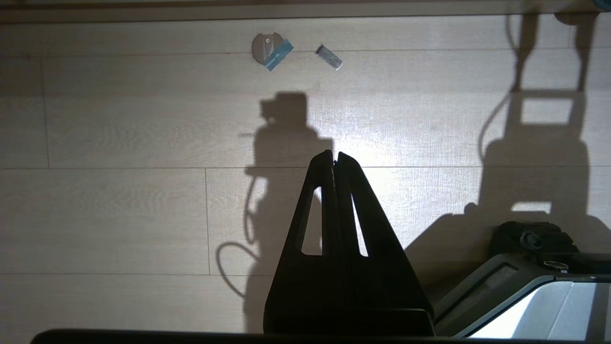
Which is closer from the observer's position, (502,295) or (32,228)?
(502,295)

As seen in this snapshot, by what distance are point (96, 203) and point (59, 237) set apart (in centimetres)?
10.1

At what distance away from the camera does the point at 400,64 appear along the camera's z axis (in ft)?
1.728

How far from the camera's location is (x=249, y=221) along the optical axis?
56.0 centimetres

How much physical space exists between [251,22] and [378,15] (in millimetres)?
210

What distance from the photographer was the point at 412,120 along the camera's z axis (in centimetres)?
53.6

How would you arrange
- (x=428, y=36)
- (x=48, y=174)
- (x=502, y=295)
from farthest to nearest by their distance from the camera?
(x=48, y=174), (x=428, y=36), (x=502, y=295)

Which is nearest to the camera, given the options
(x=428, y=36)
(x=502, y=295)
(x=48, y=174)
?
(x=502, y=295)

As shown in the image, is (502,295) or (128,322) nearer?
(502,295)

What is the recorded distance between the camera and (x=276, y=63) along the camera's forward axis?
531 millimetres

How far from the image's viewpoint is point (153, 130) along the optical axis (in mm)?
549

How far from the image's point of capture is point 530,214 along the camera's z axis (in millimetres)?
545

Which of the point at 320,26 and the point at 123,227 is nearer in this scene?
the point at 320,26

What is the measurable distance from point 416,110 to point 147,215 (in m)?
0.510

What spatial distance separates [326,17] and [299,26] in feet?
0.155

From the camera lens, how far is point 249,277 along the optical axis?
57.0 cm

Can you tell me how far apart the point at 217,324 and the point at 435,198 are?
0.460 meters

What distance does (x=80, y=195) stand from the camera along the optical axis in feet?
1.863

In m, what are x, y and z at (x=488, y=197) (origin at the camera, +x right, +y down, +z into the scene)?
(0.316, 0.041, 0.545)

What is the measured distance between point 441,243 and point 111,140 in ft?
2.012

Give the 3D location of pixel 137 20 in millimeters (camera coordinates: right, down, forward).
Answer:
(-281, -254, 518)

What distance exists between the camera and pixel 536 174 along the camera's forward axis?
538 millimetres

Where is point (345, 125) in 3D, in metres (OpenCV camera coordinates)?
(0.066, -0.083, 0.540)
